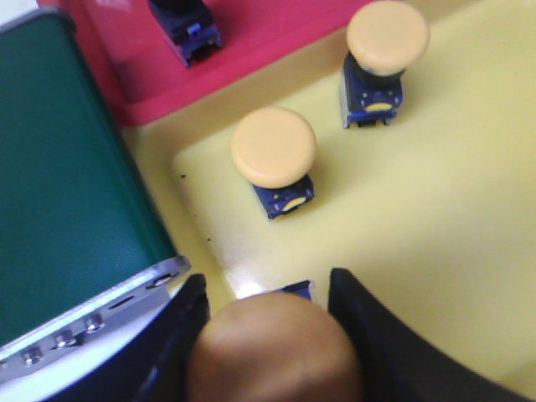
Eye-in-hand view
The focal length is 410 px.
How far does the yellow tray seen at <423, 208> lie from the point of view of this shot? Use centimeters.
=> 24.5 centimeters
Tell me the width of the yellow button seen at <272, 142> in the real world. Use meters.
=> 0.037 meters
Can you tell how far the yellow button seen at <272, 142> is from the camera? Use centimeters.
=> 18.0 centimeters
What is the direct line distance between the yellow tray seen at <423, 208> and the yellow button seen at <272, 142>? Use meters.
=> 0.115 meters
